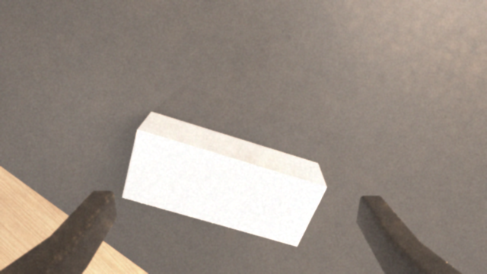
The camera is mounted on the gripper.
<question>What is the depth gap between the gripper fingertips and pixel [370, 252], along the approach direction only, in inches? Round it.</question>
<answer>3</answer>
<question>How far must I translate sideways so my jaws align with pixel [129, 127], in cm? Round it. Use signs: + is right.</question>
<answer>-6</answer>
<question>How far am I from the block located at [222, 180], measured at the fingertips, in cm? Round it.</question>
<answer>4</answer>
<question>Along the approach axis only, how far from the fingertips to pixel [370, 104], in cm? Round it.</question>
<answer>7</answer>
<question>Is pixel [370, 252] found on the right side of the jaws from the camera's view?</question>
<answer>Yep.</answer>
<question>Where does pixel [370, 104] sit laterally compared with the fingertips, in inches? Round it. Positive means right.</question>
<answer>+3</answer>
